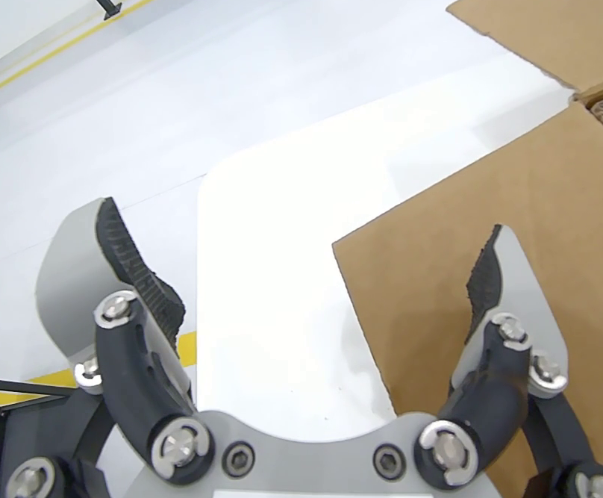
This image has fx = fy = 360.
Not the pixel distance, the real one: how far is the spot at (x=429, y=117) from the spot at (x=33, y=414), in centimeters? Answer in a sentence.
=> The 3D distance between the spot at (x=429, y=117) and the spot at (x=33, y=414) comes to 143.8 cm.
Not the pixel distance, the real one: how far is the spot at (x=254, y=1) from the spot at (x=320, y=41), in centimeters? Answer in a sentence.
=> The 3D distance between the spot at (x=254, y=1) and the spot at (x=320, y=41) comes to 62.9 cm.
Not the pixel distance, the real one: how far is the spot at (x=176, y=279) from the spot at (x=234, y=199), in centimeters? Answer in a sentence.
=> The 3D distance between the spot at (x=176, y=279) and the spot at (x=234, y=199) comes to 94.3 cm.
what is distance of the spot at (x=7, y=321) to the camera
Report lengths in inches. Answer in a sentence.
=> The spot at (x=7, y=321) sits 58.1 in from the camera.
